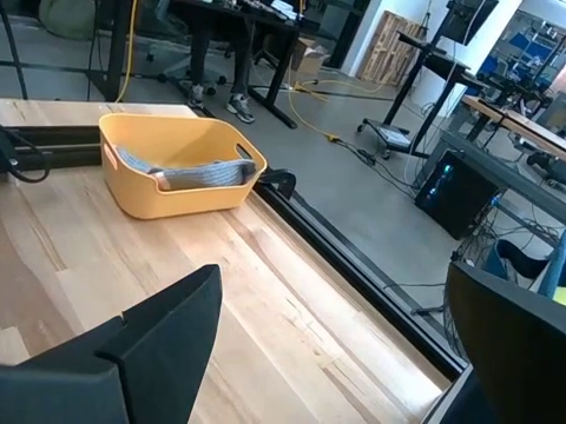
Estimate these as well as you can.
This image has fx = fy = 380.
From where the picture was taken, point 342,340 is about 45.6 centimetres away.
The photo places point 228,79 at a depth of 353.4 centimetres.
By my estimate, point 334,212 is 240.3 centimetres from the camera.
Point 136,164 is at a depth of 55.9 centimetres.
